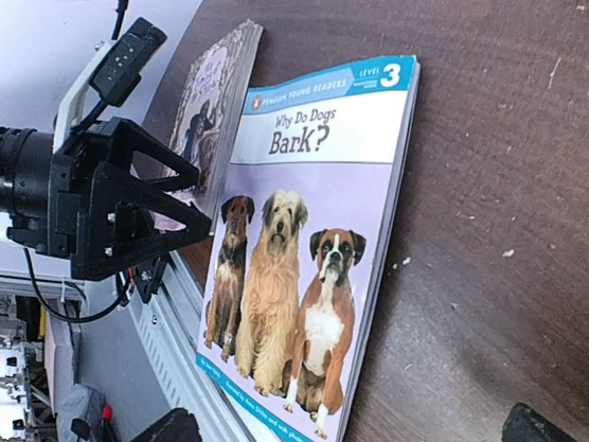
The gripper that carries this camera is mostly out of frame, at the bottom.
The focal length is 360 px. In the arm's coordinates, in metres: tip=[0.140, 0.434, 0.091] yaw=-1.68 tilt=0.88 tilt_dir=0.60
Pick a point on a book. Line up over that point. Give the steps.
Book: pixel (309, 195)
Going straight down, the gripper lands at: (453, 386)
Offset right in the image ~ -0.073 m
Offset up in the image ~ 0.102 m
Image right, in the arm's axes = (cos(yaw), sin(yaw)) = (cos(-1.68), sin(-1.68)) = (-0.109, -0.994)
Image up, in the arm's axes = (-sin(yaw), cos(yaw)) = (0.994, -0.109)
Move = offset right * image right + offset up * image up = -0.073 * (-0.109, -0.994) + 0.102 * (0.994, -0.109) = (0.109, 0.061) m
New position = tip + move = (0.140, 0.434) + (0.109, 0.061) = (0.249, 0.495) m
Length of the move = sqrt(0.109**2 + 0.061**2) = 0.125 m
Lined up to begin with (within 0.02 m)? 0.125 >= 0.02, so no
